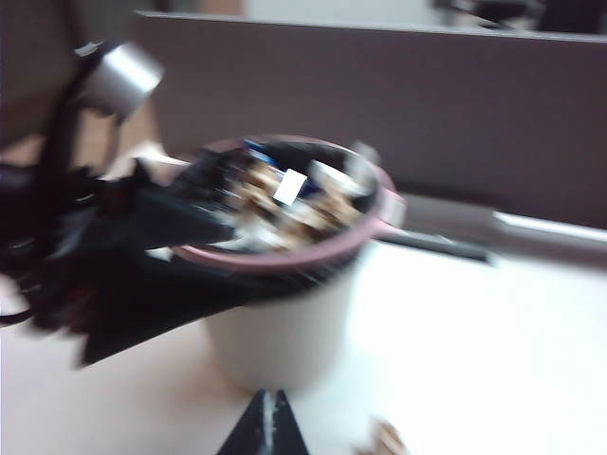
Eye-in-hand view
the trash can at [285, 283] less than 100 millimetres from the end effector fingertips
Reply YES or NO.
NO.
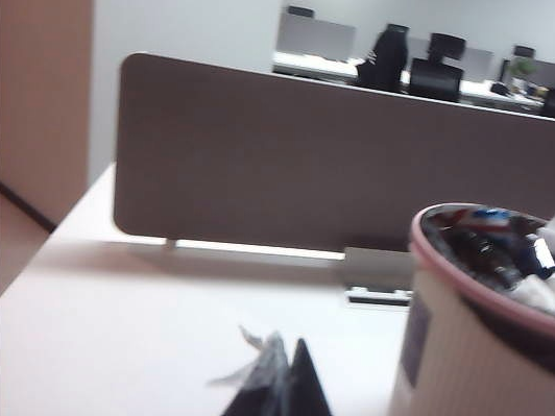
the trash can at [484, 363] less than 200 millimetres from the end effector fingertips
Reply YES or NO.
NO.
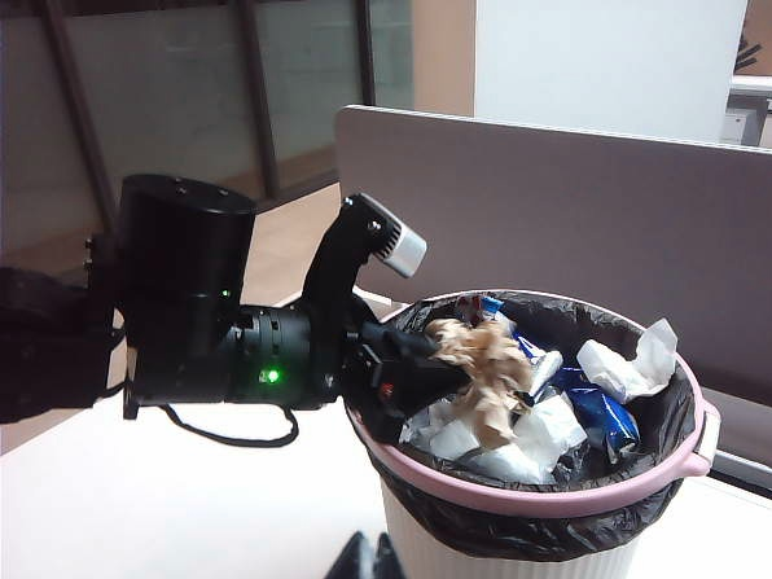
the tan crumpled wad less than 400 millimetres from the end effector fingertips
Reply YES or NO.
YES.
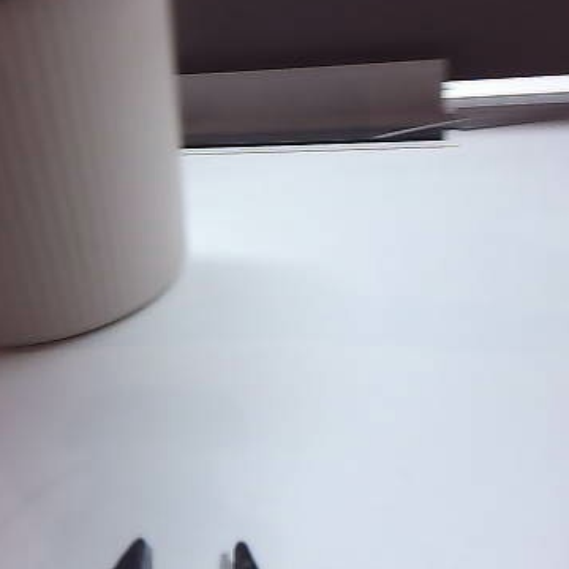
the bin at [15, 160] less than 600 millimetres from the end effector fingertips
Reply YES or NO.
YES.
